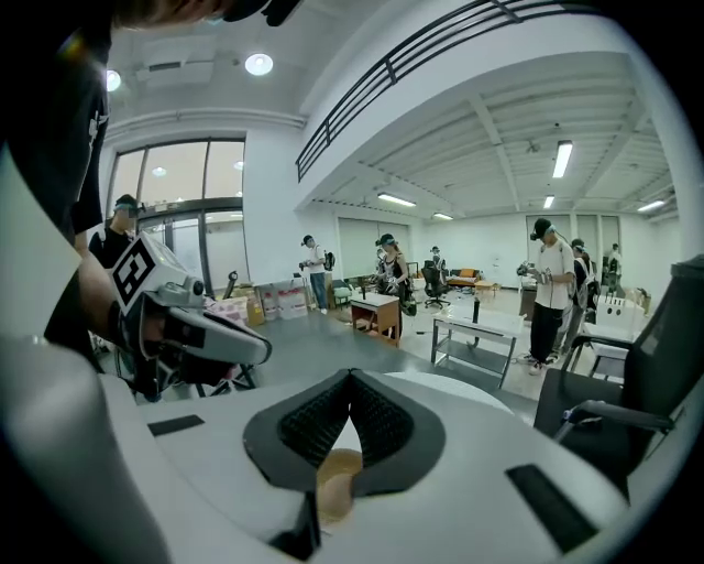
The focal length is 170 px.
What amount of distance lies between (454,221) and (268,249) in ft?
20.48

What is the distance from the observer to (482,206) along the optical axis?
4131 mm

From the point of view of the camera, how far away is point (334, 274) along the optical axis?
4.45 meters

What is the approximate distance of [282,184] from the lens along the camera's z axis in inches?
132.35

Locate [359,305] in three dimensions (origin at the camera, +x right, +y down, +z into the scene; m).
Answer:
(0.095, 0.263, 2.246)

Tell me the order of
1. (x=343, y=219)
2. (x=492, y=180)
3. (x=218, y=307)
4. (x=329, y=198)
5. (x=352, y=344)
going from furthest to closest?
(x=343, y=219) → (x=329, y=198) → (x=492, y=180) → (x=352, y=344) → (x=218, y=307)

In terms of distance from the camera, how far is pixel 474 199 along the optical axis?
369.6 cm

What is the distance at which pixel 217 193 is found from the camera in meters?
2.71

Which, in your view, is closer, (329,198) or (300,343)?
(300,343)

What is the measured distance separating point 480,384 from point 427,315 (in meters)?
2.39

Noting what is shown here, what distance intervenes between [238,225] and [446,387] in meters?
4.35

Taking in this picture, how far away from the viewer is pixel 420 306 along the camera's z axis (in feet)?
13.00

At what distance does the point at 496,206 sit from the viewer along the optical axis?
3.88 metres

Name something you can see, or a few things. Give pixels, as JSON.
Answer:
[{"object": "bowl", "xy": [336, 477]}]

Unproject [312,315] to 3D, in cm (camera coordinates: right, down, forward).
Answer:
(-77.0, 57.1, 316.8)

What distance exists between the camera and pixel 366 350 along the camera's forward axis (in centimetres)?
185.7

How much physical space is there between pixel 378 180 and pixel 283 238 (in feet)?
7.98

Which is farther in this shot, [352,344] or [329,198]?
[329,198]
